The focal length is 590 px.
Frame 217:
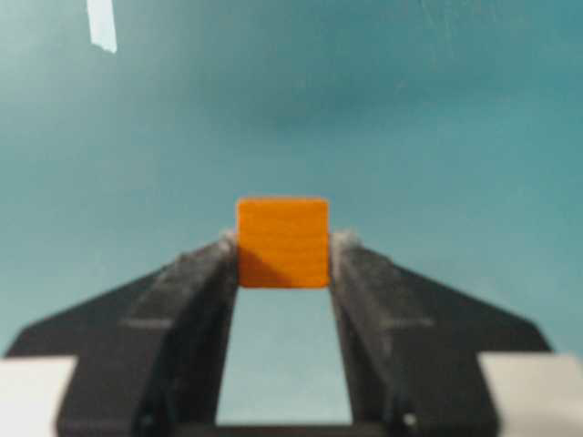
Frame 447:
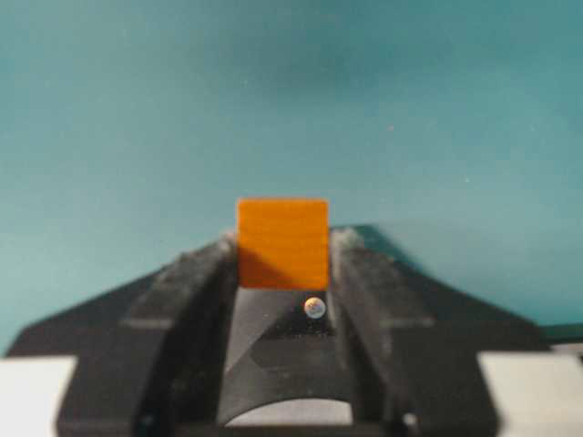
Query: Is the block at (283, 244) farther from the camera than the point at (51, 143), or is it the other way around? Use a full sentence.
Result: Of the block at (283, 244) and the point at (51, 143), the more remote from the camera is the point at (51, 143).
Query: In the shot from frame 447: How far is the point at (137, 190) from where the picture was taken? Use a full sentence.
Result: The point at (137, 190) is at a depth of 31.4 cm.
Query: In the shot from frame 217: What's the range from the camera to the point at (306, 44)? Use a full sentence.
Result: Judging by eye, the point at (306, 44) is 28.6 cm from the camera.
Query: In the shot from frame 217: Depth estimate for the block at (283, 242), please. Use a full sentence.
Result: The block at (283, 242) lies at roughly 15.2 cm from the camera.
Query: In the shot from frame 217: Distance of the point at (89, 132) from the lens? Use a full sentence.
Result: The distance between the camera and the point at (89, 132) comes out to 28.7 cm.
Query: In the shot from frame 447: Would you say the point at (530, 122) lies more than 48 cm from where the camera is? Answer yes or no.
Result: no
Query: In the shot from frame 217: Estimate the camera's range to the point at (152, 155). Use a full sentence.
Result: The distance between the lens and the point at (152, 155) is 28.7 cm.
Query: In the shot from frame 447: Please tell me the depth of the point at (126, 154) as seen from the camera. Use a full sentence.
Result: The point at (126, 154) lies at roughly 31.3 cm from the camera.
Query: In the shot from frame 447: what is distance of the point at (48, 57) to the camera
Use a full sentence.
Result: The camera is separated from the point at (48, 57) by 31.1 cm.
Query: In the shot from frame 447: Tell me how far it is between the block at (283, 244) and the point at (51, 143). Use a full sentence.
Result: The point at (51, 143) lies at a distance from the block at (283, 244) of about 21.0 cm.
